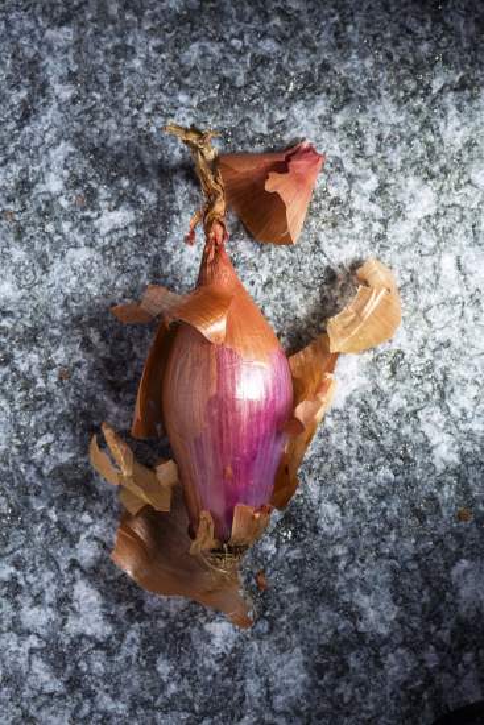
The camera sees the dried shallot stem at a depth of 41.2 cm.
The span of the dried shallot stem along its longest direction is 3.2 cm.
